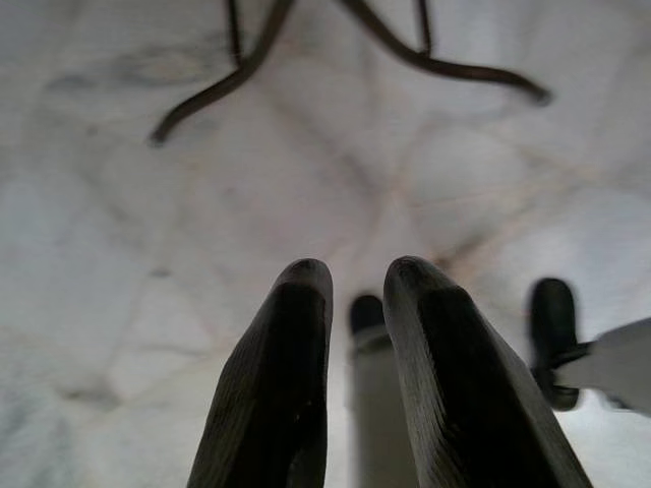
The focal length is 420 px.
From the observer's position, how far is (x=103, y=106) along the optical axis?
0.825 meters

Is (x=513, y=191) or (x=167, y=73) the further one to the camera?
(x=167, y=73)

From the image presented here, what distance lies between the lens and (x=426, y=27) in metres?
0.535

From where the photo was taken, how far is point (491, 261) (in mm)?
659

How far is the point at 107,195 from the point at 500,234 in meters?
0.733

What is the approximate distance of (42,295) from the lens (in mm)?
807

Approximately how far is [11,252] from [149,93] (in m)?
0.424

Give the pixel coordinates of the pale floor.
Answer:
(123, 255)

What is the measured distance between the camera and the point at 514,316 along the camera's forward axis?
0.655 metres

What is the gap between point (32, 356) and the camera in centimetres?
79.3

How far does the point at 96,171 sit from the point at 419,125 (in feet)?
2.074

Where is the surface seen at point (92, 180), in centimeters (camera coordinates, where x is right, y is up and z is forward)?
(-47.6, 12.4, 81.7)

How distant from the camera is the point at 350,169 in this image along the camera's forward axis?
69.6 cm

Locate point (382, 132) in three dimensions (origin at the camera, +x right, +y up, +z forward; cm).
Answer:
(8.8, 18.4, 69.2)

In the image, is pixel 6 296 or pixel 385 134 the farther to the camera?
pixel 6 296

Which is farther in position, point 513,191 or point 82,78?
point 82,78

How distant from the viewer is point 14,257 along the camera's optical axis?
0.823 m

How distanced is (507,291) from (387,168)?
276 millimetres
